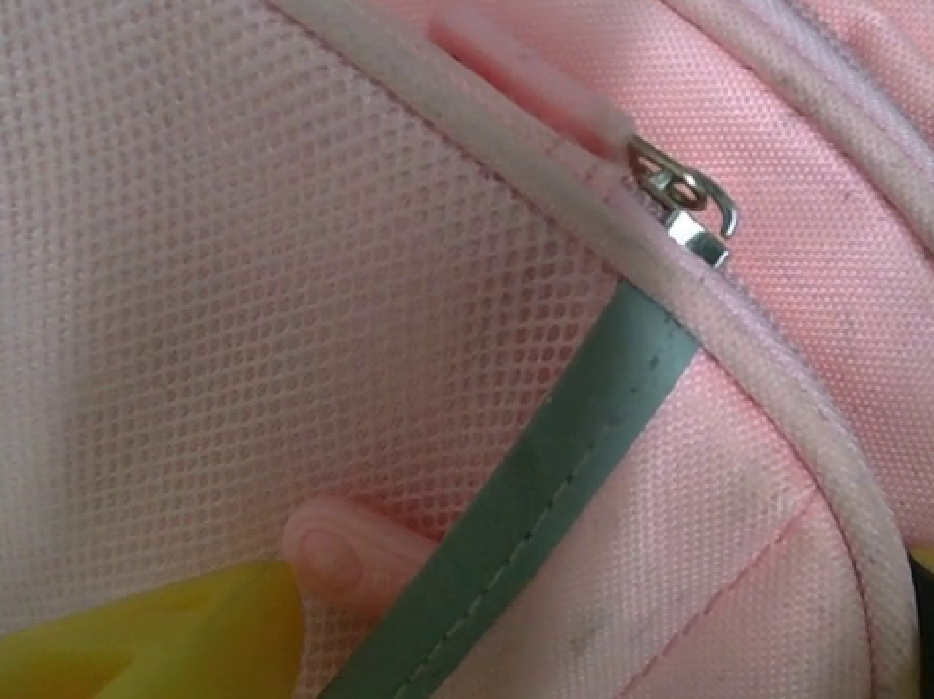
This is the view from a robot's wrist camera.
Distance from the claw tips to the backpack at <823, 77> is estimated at 7 centimeters.
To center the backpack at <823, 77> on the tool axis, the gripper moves 3 centimeters right and 6 centimeters up.
